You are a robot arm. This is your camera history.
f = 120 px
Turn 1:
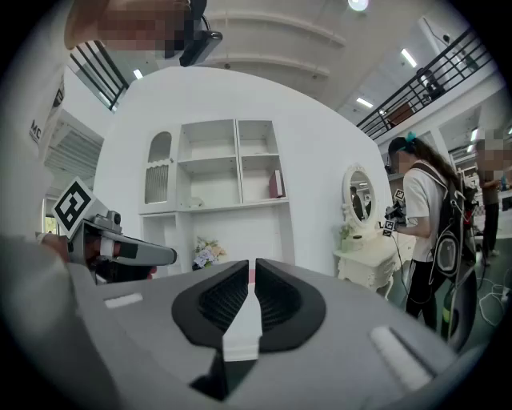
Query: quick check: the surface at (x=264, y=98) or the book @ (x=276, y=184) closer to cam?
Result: book @ (x=276, y=184)
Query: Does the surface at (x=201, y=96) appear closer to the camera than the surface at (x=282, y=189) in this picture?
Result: no
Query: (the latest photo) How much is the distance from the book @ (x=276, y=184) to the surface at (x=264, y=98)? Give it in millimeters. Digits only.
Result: 1122
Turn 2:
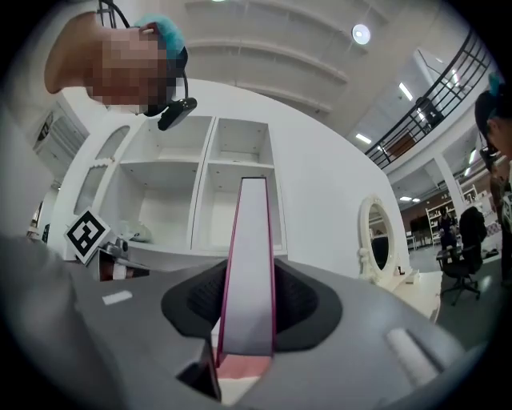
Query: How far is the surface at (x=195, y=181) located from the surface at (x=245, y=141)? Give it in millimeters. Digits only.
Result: 435
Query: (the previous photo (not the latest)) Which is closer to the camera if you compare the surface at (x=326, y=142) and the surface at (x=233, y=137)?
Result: surface at (x=233, y=137)
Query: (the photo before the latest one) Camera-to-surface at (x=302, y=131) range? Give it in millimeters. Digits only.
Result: 1117
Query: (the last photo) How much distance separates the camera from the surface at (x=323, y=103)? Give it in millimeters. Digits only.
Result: 2774
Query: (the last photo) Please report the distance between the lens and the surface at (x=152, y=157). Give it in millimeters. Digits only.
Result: 601
